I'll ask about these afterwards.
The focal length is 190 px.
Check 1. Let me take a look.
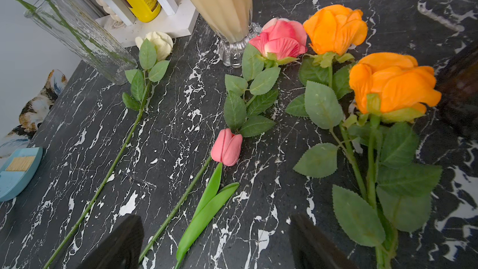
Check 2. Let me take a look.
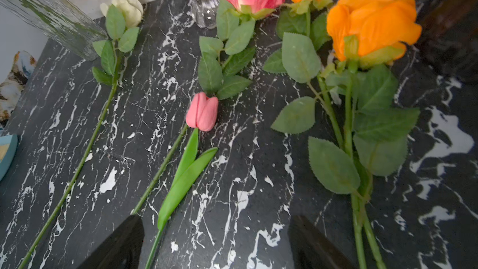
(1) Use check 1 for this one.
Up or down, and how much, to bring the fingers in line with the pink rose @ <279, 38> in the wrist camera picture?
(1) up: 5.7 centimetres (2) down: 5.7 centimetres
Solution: (1)
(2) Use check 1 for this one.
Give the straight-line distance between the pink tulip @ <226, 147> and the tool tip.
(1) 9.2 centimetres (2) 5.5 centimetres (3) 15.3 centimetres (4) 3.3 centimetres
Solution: (3)
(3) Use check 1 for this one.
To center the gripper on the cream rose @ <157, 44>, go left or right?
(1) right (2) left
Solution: (2)
